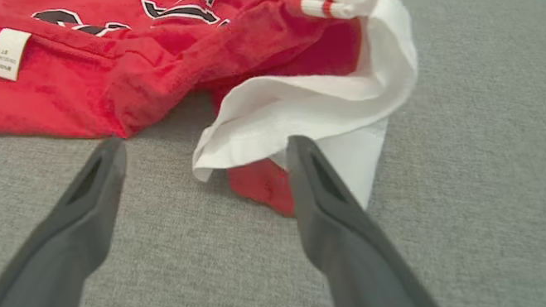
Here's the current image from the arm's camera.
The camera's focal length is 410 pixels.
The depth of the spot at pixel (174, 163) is two hundred eight millimetres.
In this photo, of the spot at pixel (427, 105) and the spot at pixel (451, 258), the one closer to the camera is the spot at pixel (451, 258).
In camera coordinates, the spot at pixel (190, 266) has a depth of one hundred seventy-six millimetres.
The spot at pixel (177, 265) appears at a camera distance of one hundred seventy-five millimetres.
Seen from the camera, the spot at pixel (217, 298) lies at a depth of one hundred seventy millimetres.
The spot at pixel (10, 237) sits one hundred seventy-one millimetres from the camera.
